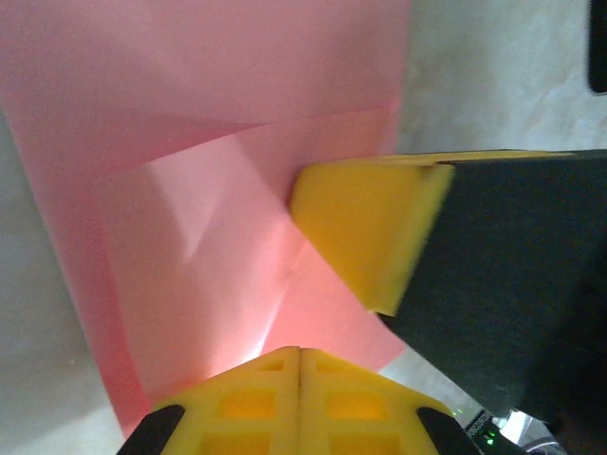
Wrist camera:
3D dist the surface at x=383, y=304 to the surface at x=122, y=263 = 54 mm.
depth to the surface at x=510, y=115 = 170 mm.
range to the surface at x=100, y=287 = 75 mm.
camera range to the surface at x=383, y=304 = 76 mm.
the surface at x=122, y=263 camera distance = 76 mm.
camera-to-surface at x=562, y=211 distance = 67 mm.
